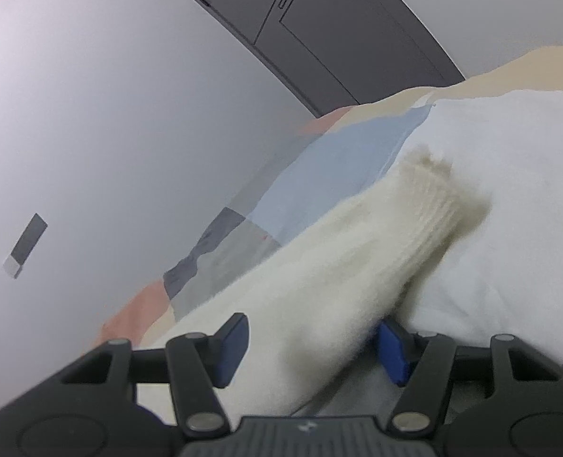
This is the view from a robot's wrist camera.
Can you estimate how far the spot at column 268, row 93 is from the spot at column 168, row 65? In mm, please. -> 492
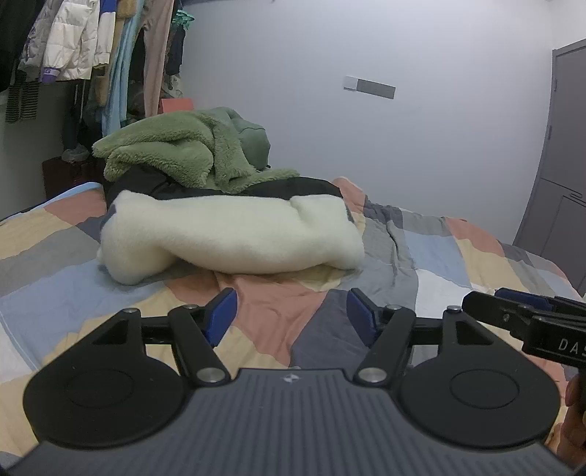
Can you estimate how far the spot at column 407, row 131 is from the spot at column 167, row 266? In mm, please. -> 1710
